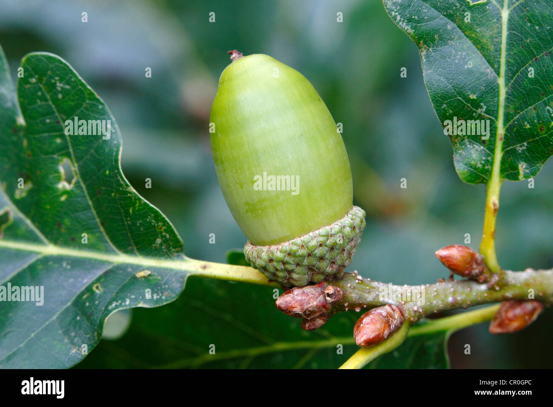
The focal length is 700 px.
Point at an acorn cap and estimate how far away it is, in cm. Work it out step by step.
Position in the image: (310, 252)
Opposite edges: (259, 270), (362, 233)
Apparent size = sqrt((362 - 259)**2 + (270 - 233)**2) = 109 px
Real size ~ 1.4 cm
Distance from the camera = focal length * real size / apparent size = 700 * 1.4 / 109 = 9.0 cm
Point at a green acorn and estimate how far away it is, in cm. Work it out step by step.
Position in the image: (284, 171)
Opposite edges: (241, 53), (319, 281)
Apparent size = sqrt((319 - 241)**2 + (281 - 53)**2) = 241 px
Real size ~ 2.9 cm
Distance from the camera = focal length * real size / apparent size = 700 * 2.9 / 241 = 8.4 cm
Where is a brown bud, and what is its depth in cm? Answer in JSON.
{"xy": [309, 300], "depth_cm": 8.6}
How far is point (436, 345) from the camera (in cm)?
11.0
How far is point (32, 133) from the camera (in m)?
0.10
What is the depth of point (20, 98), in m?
0.10
